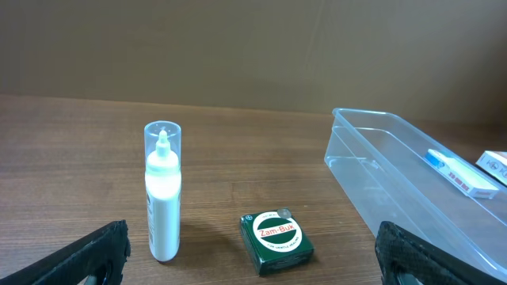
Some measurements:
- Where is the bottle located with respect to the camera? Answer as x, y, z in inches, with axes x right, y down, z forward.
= (-2.9, -0.4, 8.1)
